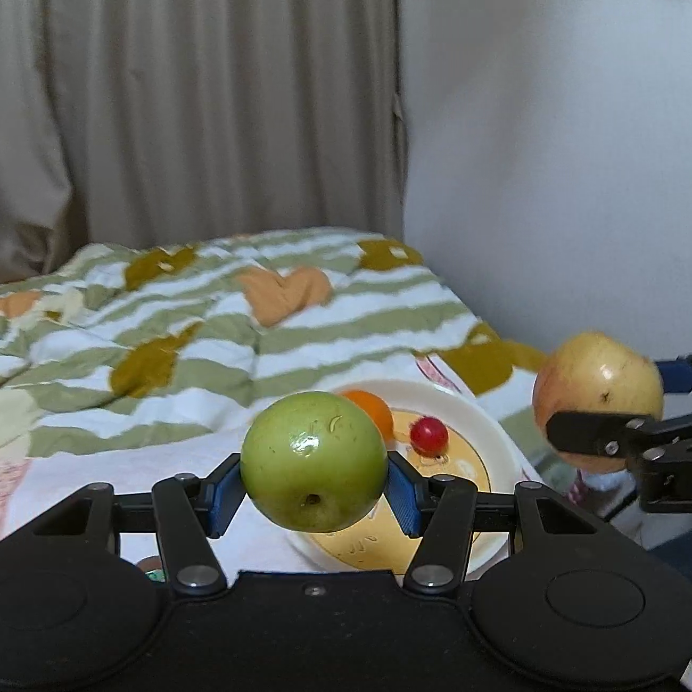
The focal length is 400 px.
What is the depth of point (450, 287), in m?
1.143
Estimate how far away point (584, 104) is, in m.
0.499
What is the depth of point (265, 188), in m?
1.249
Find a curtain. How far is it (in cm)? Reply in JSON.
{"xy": [155, 117], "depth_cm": 98.0}
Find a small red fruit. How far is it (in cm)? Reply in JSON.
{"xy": [428, 435], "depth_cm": 31.5}
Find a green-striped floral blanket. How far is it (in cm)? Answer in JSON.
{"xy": [187, 330], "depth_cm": 77.5}
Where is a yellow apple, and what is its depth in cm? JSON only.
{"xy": [596, 396], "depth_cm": 13.9}
